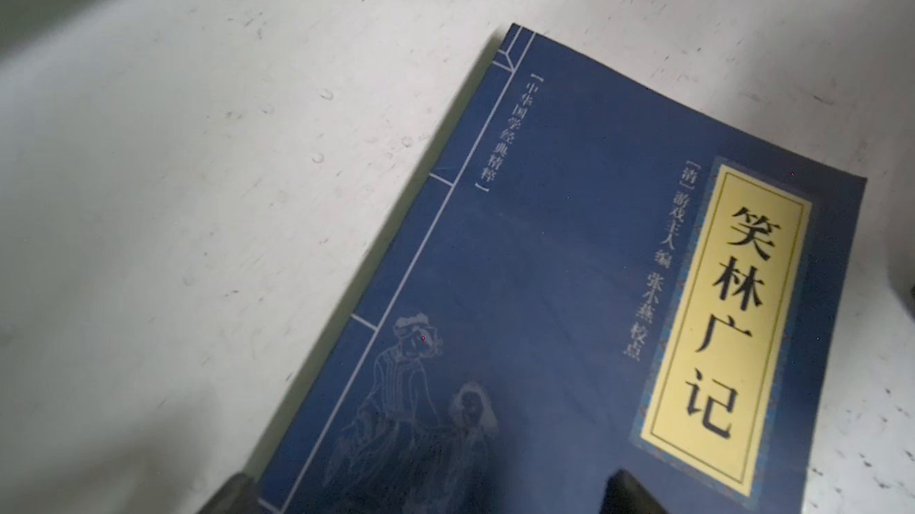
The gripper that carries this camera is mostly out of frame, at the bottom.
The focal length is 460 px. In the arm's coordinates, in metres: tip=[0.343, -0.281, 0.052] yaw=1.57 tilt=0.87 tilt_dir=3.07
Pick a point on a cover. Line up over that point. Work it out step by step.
Cover: at (557, 326)
Where the gripper would land: (419, 480)
Gap right in the image ≈ 0.040 m
Gap up in the image ≈ 0.037 m
Image right, in the arm's axes = (cos(yaw), sin(yaw)) = (cos(1.57), sin(1.57)) = (0.001, 1.000)
Image up, in the arm's axes = (-sin(yaw), cos(yaw)) = (-1.000, 0.001)
Move = gap right × image right + gap up × image up = 0.040 × (0.001, 1.000) + 0.037 × (-1.000, 0.001) = (-0.037, 0.040) m
Goal = tip + move = (0.343, -0.281) + (-0.037, 0.040) = (0.306, -0.241) m
Length of the move = √((-0.037)² + 0.040²) = 0.054 m
Lined up already (within 0.02 m)? 0.054 ≥ 0.02, so no
